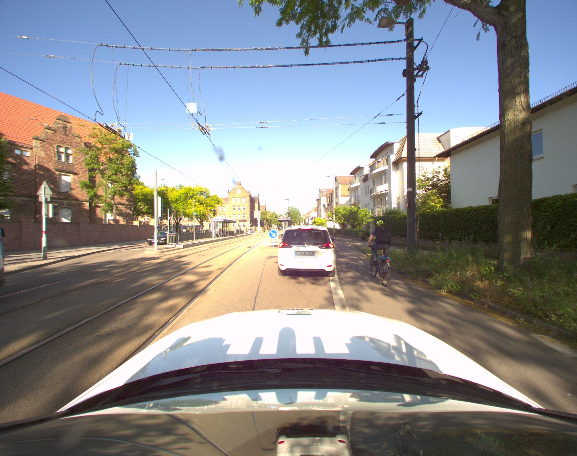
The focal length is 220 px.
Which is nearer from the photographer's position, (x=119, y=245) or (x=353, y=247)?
(x=353, y=247)

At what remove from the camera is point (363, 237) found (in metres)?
23.3

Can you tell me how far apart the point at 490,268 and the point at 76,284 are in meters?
11.0

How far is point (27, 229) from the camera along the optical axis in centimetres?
1548

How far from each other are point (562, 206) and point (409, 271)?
15.2 ft

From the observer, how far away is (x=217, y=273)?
7.46 m

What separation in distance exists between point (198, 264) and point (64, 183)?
3618 cm

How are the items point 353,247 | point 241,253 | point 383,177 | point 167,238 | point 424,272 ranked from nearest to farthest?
point 424,272 → point 241,253 → point 353,247 → point 167,238 → point 383,177

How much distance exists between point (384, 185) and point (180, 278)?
2486cm

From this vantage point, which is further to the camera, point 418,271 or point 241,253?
point 241,253

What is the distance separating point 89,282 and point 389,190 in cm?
2637

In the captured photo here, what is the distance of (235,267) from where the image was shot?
340 inches

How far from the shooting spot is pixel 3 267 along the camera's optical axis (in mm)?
5008

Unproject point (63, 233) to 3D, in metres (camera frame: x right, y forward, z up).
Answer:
(-19.58, 18.48, -0.56)

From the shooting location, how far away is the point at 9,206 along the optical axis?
53.2ft

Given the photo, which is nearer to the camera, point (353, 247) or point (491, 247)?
point (491, 247)

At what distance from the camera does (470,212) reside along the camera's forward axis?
31.1 feet

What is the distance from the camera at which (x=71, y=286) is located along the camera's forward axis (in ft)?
20.0

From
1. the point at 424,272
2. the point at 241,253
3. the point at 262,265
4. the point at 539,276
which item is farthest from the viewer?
the point at 241,253

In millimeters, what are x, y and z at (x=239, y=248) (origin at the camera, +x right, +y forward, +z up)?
(-4178, 16919, -1684)

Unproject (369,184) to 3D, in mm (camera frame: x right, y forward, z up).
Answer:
(11122, 31120, 6011)

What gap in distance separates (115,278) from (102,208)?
111ft

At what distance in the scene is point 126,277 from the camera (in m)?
7.09
